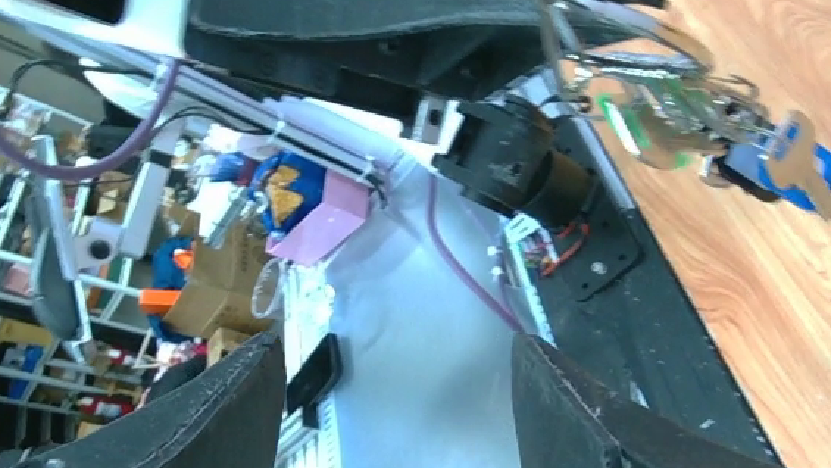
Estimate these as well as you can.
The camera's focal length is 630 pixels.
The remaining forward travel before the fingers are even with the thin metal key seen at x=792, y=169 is eight centimetres.
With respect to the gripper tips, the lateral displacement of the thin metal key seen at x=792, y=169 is fourteen centimetres to the right.
